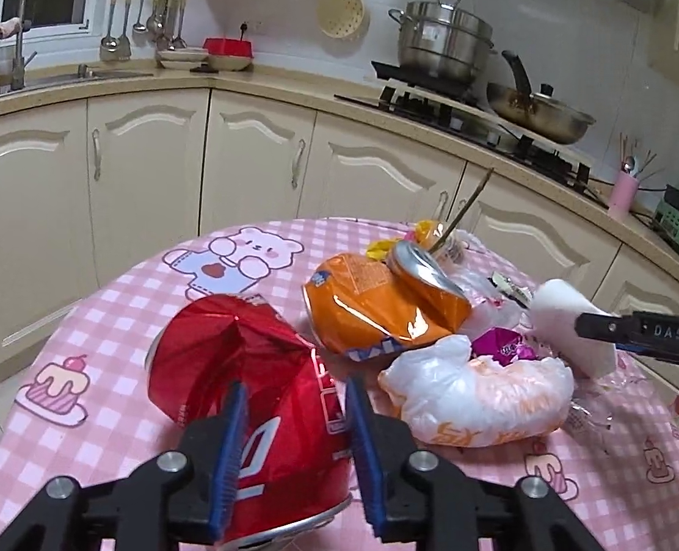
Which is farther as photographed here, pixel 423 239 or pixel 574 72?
pixel 574 72

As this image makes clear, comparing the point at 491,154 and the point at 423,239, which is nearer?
the point at 423,239

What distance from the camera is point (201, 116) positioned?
1.076m

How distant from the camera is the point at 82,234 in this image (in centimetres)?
86.3

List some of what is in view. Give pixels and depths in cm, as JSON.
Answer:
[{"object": "pink checked tablecloth", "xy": [96, 327], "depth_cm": 20.8}, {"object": "crushed red can", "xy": [255, 407], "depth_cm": 10.9}]

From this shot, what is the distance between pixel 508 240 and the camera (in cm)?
80.7

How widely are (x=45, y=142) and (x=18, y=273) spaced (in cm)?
35.0

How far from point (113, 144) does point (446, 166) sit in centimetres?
85.4

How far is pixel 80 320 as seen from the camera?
0.209 metres

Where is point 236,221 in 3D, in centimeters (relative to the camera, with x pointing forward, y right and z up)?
(120.5, -33.7, 18.2)

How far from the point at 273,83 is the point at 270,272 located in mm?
973

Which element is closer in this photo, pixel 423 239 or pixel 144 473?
pixel 144 473

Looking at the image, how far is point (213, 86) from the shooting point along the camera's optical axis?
1.039m

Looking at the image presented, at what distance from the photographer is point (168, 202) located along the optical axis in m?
1.119

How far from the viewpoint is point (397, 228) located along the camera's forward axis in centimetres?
45.1

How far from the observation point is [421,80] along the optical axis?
905 mm

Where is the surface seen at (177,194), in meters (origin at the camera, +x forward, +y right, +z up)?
(1.139, -0.527, 0.275)

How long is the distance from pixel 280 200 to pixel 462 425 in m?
0.981
